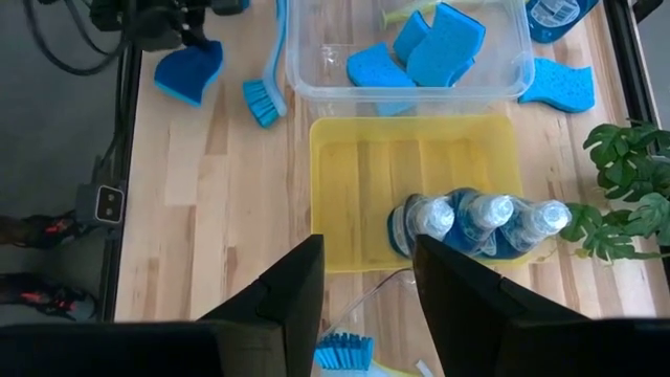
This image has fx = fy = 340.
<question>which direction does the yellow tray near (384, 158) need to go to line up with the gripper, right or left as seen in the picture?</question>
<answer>left</answer>
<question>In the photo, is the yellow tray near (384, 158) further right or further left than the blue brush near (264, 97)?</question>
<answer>right</answer>
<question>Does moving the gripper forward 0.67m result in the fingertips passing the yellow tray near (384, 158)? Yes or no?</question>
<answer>yes</answer>
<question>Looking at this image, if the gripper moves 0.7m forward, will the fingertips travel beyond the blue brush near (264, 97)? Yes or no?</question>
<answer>yes</answer>
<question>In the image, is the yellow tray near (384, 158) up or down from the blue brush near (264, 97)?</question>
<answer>down</answer>
